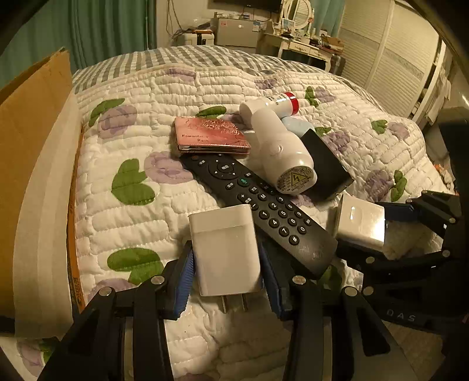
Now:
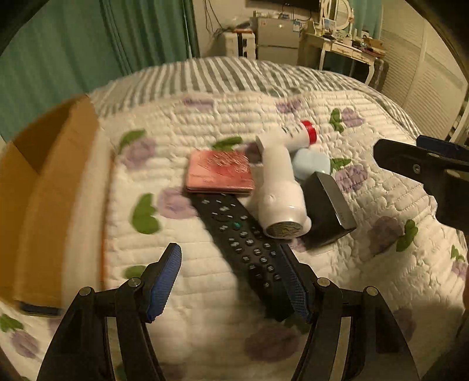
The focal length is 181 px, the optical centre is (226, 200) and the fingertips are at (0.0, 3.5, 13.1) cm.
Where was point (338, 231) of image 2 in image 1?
[340, 182]
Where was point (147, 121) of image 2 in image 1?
[125, 90]
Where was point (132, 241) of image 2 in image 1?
[115, 218]
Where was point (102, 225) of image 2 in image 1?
[72, 205]
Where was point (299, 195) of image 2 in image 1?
[302, 146]
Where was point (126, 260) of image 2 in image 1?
[107, 244]
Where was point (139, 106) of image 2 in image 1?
[115, 79]
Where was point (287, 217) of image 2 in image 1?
[300, 162]
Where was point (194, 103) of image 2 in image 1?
[177, 73]
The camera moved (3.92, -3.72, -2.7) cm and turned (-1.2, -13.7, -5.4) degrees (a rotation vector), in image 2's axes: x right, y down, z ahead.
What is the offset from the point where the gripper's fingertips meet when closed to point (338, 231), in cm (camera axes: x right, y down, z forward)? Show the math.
Same point in image 1: (340, 182)
Lens distortion: too large to triangulate
Depth by eye ≈ 13.5 cm
Right of the camera ≈ 9.7 cm
Down from the camera ≈ 2.7 cm
Offset = (right, down, depth) - fingertips = (9.7, 2.7, 13.5) - (0.0, 3.5, 13.1) = (9.7, -0.8, 0.4) cm
Is that point where the fingertips would close? no
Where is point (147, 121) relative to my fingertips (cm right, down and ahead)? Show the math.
Same point in image 1: (125, 90)
Lens distortion: too large to triangulate
Depth by eye ≈ 20.9 cm
Right of the camera ≈ -10.6 cm
Down from the camera ≈ -10.6 cm
Offset = (right, down, depth) - fingertips = (-10.6, -10.6, 20.9) - (0.0, 3.5, 13.1) = (-10.6, -14.1, 7.8) cm
Is that point where the fingertips would close? no
